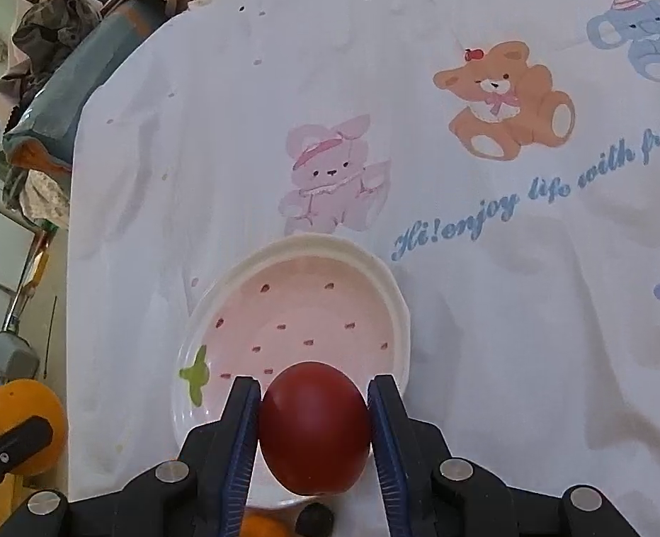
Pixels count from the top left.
Need depth of pixel (607, 258) from the camera. Use cm. Digits only.
21.9
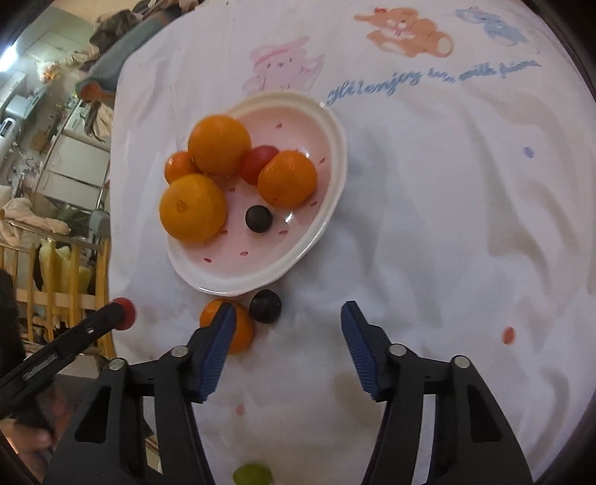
Need depth of pixel (394, 246) from the camera. Use cm. Digits only.
13.5
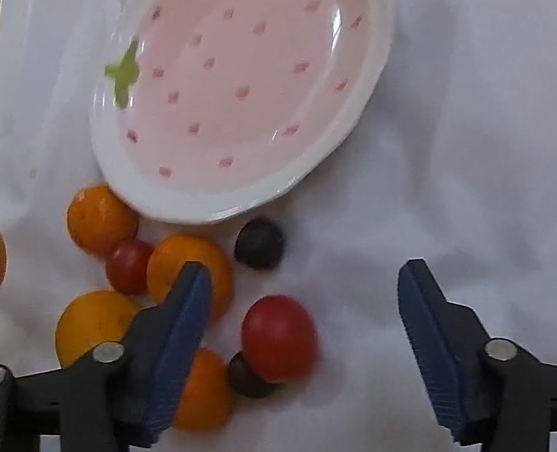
Need depth of pixel (537, 121) from the camera. Use cm. Digits only.
14.7
